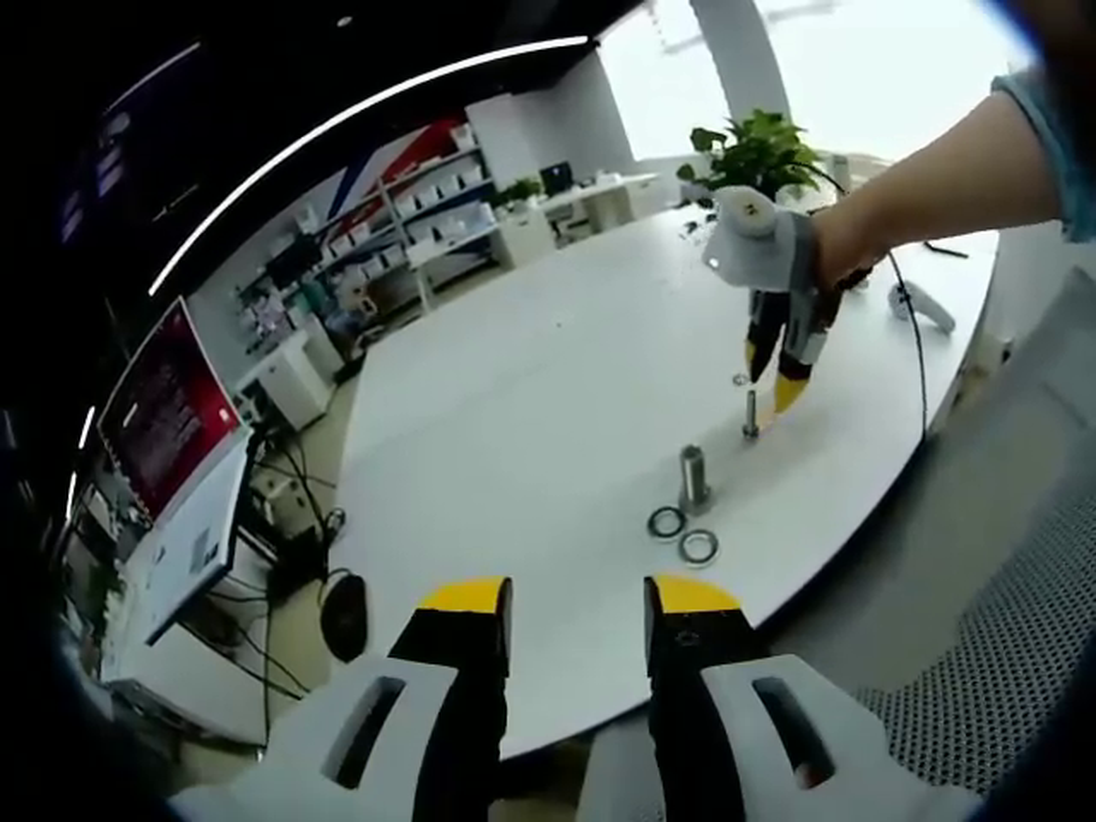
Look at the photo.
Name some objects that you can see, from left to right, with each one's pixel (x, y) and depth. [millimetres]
- black computer mouse: [343, 612]; 302 mm
- white desk: [420, 262]; 2452 mm
- green potted plant: [518, 194]; 2847 mm
- white desk: [528, 428]; 477 mm
- computer monitor: [559, 178]; 3069 mm
- white desk: [608, 206]; 3110 mm
- small metal bolt: [750, 427]; 333 mm
- green potted plant: [766, 153]; 636 mm

